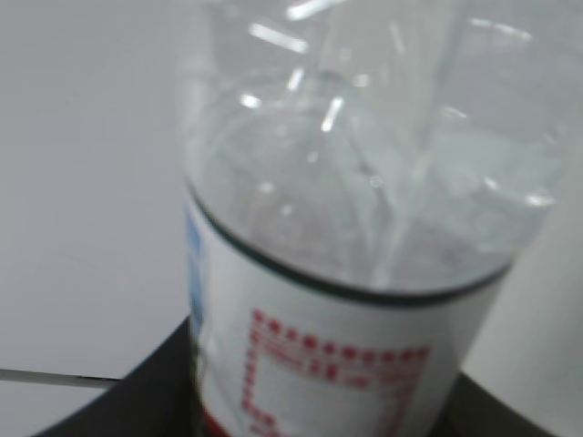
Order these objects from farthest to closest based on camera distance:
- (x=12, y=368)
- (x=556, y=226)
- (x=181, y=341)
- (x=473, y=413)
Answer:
(x=12, y=368) → (x=556, y=226) → (x=181, y=341) → (x=473, y=413)

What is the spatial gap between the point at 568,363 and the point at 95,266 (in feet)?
0.945

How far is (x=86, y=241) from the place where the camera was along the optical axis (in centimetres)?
31.0

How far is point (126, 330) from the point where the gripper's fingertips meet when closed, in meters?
0.226

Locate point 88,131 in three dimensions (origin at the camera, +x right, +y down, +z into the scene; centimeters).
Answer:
(-14.2, -5.1, 31.8)

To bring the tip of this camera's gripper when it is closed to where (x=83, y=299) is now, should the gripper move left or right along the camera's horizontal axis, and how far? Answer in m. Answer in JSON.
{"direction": "left", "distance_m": 0.143}

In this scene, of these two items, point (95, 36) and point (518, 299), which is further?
point (95, 36)

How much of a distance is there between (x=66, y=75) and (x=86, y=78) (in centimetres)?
1.3

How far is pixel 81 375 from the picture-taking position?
0.304 meters

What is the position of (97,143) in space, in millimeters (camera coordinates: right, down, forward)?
(-137, -43, 318)

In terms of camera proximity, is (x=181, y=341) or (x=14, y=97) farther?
(x=14, y=97)

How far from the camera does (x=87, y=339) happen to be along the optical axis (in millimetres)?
304

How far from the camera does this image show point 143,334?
30.8 centimetres

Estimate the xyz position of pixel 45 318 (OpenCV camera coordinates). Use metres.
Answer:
(-0.164, 0.076, 0.301)

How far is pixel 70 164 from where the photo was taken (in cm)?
31.3

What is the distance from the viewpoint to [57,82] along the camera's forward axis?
318 millimetres

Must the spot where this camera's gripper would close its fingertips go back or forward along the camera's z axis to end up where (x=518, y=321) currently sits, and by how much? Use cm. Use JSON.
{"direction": "forward", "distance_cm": 14.9}

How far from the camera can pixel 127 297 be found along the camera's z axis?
0.309m

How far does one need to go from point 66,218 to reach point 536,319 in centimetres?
30.2

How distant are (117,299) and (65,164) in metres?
0.100

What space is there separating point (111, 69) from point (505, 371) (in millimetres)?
331

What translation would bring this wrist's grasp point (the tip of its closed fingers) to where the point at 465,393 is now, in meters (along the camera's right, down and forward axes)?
(0.028, -0.002, -0.041)

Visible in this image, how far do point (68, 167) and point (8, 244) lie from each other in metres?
0.063

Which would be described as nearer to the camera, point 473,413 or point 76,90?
point 473,413

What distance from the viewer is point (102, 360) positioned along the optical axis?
303 mm

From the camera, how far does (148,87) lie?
1.073ft

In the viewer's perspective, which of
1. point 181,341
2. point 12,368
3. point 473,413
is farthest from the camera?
point 12,368
